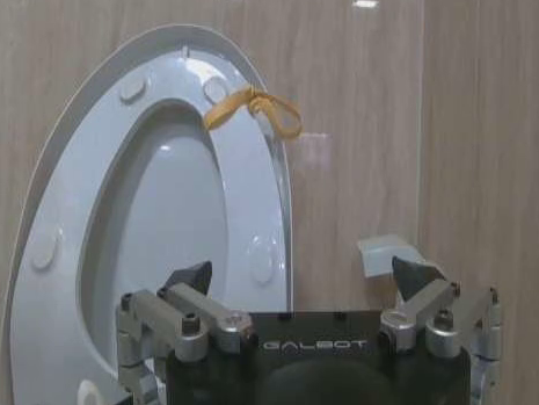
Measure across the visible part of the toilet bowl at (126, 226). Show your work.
Real span ≈ 37.6 cm
Edges: (20, 226), (290, 226)
Apparent span = 290 - 20 = 270 px
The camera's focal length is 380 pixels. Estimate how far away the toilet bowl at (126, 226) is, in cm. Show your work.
Depth = focal length × real span / apparent span = 380 × 37.6 / 270 = 52.9 cm
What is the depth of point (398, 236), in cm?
65.5
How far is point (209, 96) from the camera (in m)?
0.566
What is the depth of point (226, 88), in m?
0.568
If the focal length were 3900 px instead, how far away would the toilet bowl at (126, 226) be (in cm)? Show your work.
Depth = focal length × real span / apparent span = 3900 × 37.6 / 270 = 543.1 cm
